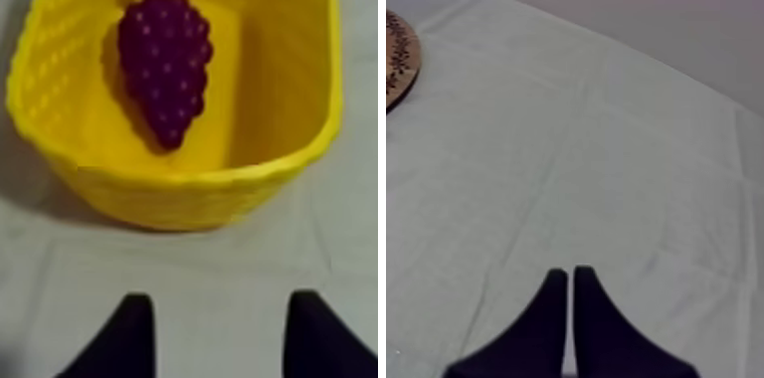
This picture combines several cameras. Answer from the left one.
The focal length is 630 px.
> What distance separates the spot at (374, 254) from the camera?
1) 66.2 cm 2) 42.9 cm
2
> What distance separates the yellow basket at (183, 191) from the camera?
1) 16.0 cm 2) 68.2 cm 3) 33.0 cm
3
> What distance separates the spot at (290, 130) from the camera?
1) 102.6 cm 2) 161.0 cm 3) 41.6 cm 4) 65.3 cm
3
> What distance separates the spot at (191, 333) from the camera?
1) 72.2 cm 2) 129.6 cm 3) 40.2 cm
3
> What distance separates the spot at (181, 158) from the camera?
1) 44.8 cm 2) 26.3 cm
1
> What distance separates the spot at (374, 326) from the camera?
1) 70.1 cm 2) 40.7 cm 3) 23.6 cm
2
